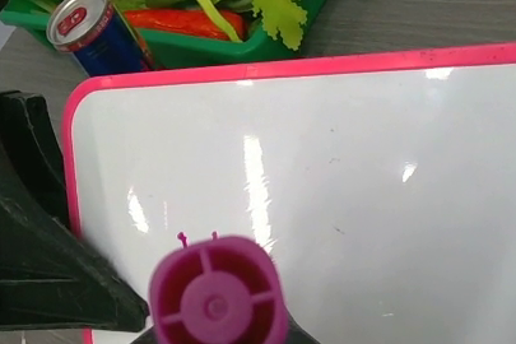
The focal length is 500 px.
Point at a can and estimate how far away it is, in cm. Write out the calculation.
Pixel: (88, 29)
Edges: (77, 59), (125, 21)
Apparent size = sqrt((125 - 77)^2 + (59 - 21)^2) = 61 px
True size ≈ 4.3 cm
Depth = focal length * true size / apparent size = 500 * 4.3 / 61 = 35.2 cm
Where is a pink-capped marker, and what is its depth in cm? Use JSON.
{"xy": [218, 310], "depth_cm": 5.8}
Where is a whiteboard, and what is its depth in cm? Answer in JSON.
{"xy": [445, 201], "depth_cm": 16.0}
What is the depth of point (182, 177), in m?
0.209
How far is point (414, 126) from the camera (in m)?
0.159
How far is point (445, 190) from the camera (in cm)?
15.9
